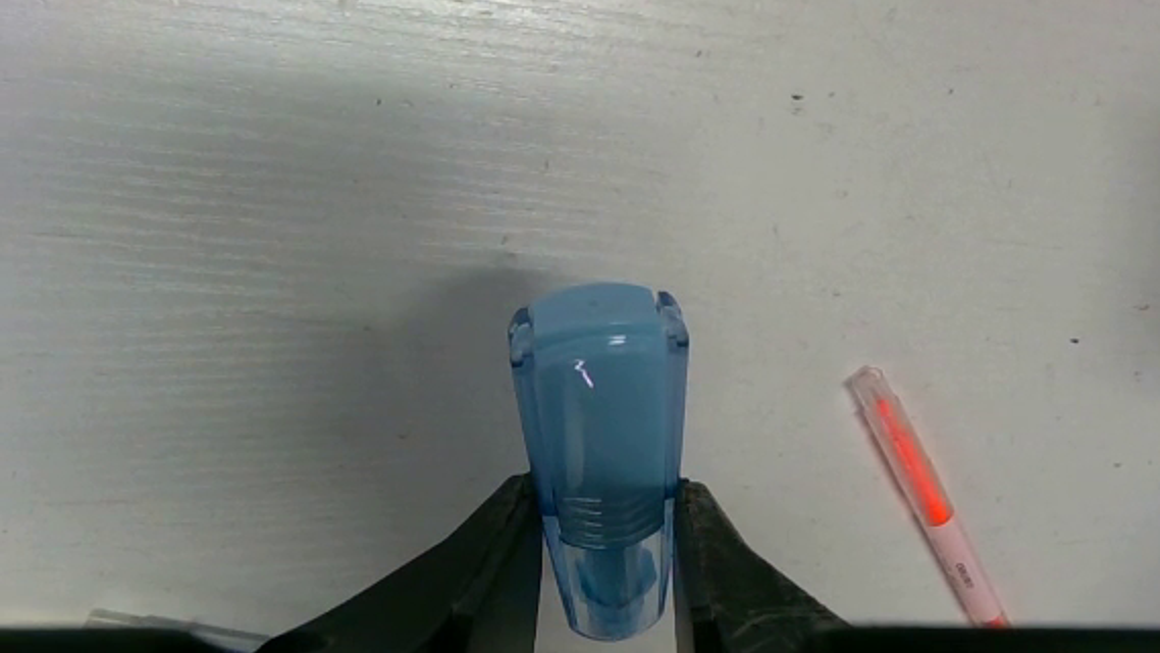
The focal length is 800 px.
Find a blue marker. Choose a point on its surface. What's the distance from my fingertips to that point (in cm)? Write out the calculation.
Where the fingertips would meet: at (608, 498), depth ≈ 14.9 cm
Blue marker: at (600, 349), depth ≈ 11.5 cm
Ahead = object depth - fingertip depth = 11.5 - 14.9 = -3.4 cm
Right of the fingertips ≈ 0.0 cm
Down from the fingertips ≈ -2.5 cm
Total distance = sqrt(ahead^2 + right^2 + down^2) = sqrt((-3.4)^2 + 0.0^2 + (-2.5)^2) = 4.2 cm
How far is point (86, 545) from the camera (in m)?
0.161
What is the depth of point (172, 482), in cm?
16.2
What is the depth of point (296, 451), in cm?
16.7
